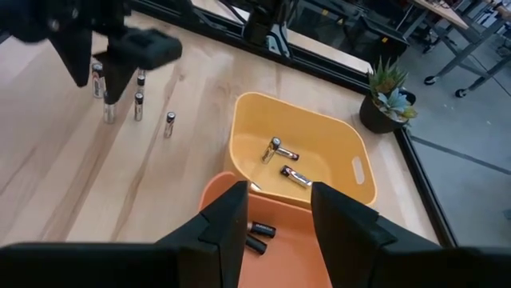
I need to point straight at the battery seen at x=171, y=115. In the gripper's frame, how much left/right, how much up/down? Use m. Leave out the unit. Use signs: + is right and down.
[-0.120, 0.024]
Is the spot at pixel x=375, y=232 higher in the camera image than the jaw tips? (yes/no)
No
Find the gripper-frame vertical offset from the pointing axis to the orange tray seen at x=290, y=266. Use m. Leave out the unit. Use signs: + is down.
0.187
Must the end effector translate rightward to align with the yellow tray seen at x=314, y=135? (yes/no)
Yes
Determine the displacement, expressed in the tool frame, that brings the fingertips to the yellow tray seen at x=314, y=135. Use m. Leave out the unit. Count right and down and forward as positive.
[0.082, 0.074, 0.297]
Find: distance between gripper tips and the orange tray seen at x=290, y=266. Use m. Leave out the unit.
0.236
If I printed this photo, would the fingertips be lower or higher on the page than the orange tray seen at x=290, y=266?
Higher
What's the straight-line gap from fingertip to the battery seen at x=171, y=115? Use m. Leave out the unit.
0.258
